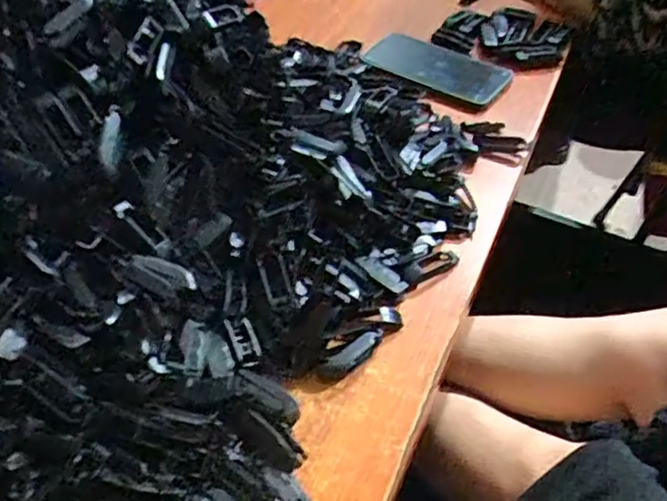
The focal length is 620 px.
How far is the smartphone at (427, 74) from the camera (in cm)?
71.4
